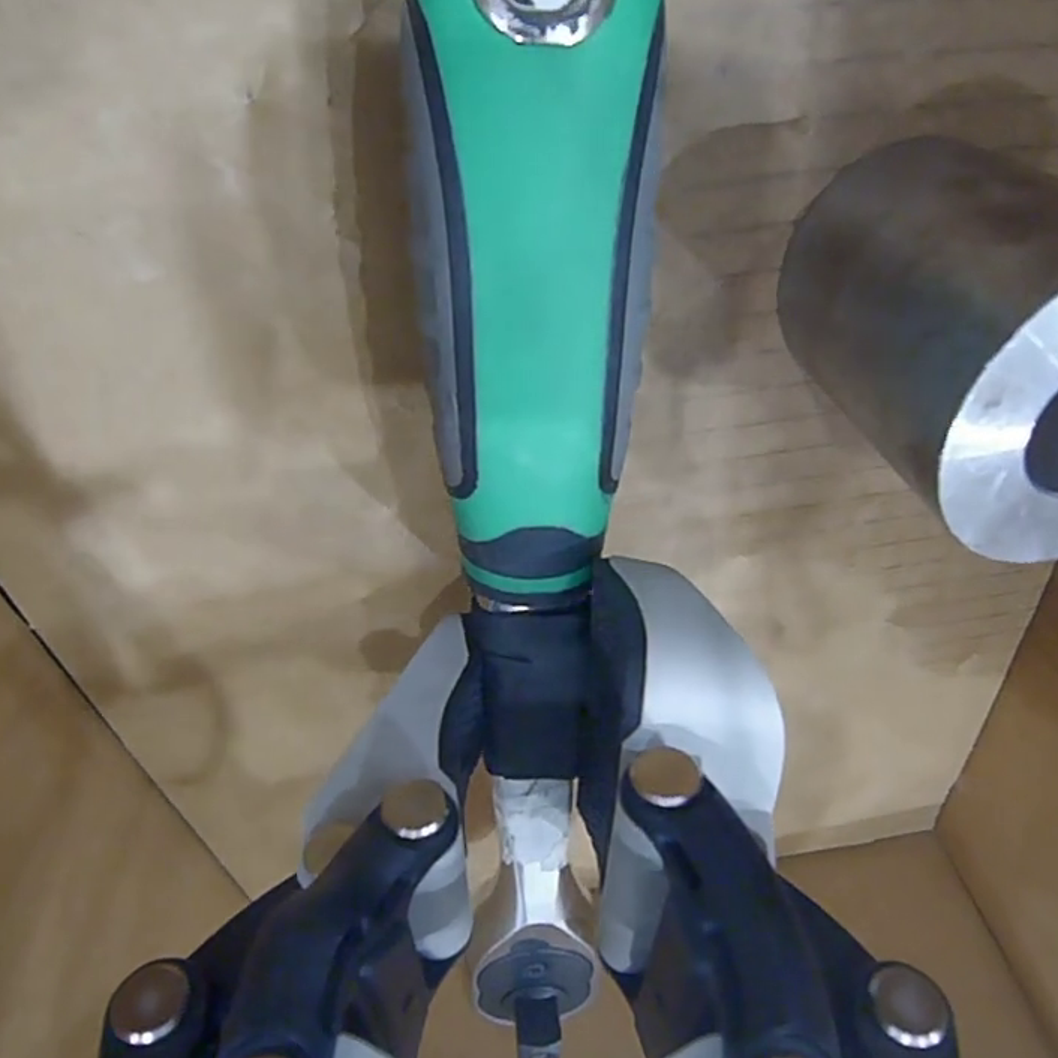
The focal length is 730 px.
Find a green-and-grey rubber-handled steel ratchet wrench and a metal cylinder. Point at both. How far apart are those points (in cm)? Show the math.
Green-and-grey rubber-handled steel ratchet wrench: pixel (528, 87), depth ≈ 6.9 cm
Metal cylinder: pixel (1034, 345), depth ≈ 7.6 cm
Gap in the image plane ≈ 5.9 cm
Depth gap = 7.6 − 6.9 = 0.7 cm
Straight-line distance = √(gap in the image plane² + depth gap²) = √(5.9² + 0.7²) = 5.9 cm
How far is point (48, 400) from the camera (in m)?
0.11
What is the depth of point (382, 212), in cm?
10.3
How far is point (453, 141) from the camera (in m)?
0.07
